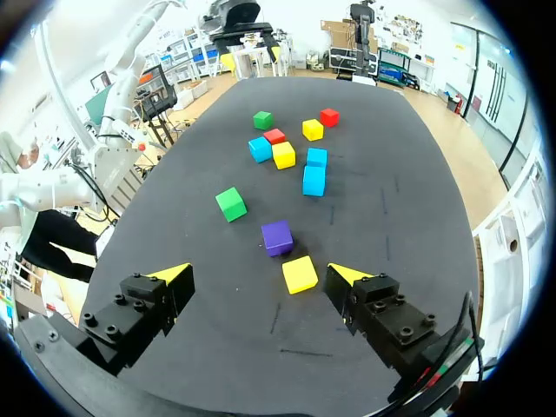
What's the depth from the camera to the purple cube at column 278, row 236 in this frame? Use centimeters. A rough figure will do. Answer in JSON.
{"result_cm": 20}

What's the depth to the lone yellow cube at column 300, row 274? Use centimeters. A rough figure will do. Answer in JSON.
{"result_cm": 17}

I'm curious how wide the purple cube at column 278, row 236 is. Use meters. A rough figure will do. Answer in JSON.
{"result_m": 0.03}

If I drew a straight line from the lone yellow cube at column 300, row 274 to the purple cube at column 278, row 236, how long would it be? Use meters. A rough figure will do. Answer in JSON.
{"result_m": 0.05}

